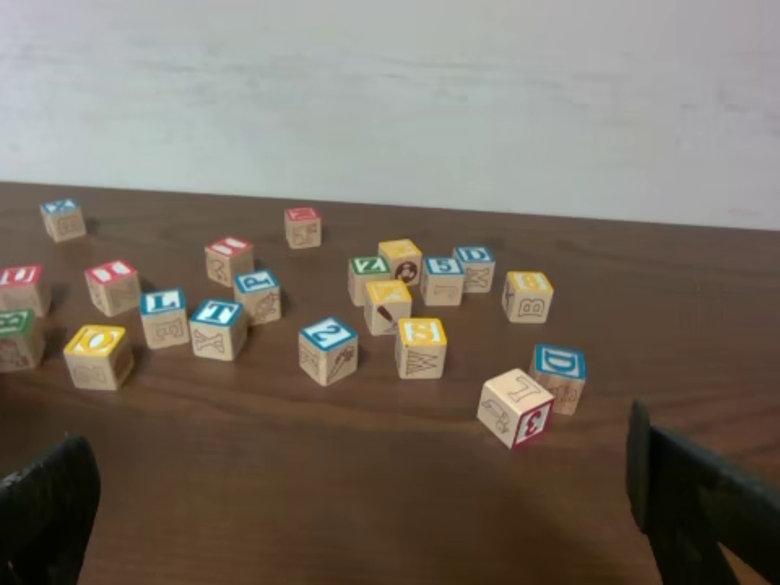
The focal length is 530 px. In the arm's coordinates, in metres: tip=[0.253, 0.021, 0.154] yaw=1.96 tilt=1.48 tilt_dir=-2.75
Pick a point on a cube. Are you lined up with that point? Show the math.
Cube: at (98, 350)
Where the gripper would land, going straight down: below the image
Error right in the image ≈ -0.164 m
Error up in the image ≈ 0.199 m
Image right, in the arm's axes = (cos(yaw), sin(yaw)) = (cos(1.96), sin(1.96)) = (-0.379, 0.925)
Image up, in the arm's axes = (-sin(yaw), cos(yaw)) = (-0.925, -0.379)
Move = error right × image right + error up × image up = -0.164 × (-0.379, 0.925) + 0.199 × (-0.925, -0.379) = (-0.122, -0.227) m
Target = tip + move = (0.253, 0.021) + (-0.122, -0.227) = (0.131, -0.206) m
Distance to move = √((-0.122)² + (-0.227)²) = 0.258 m
Lined up (within 0.02 m)? 0.258 ≥ 0.02, so no
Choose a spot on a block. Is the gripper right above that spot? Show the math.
Block: at (514, 411)
Where the gripper would land, going straight down: below the image
Error right in the image ≈ 0.086 m
Error up in the image ≈ 0.158 m
Image right, in the arm's axes = (cos(yaw), sin(yaw)) = (cos(1.96), sin(1.96)) = (-0.379, 0.925)
Image up, in the arm's axes = (-sin(yaw), cos(yaw)) = (-0.925, -0.379)
Move = error right × image right + error up × image up = 0.086 × (-0.379, 0.925) + 0.158 × (-0.925, -0.379) = (-0.179, 0.020) m
Target = tip + move = (0.253, 0.021) + (-0.179, 0.020) = (0.074, 0.041) m
Distance to move = √((-0.179)² + 0.020²) = 0.180 m
Lined up (within 0.02 m)? 0.180 ≥ 0.02, so no
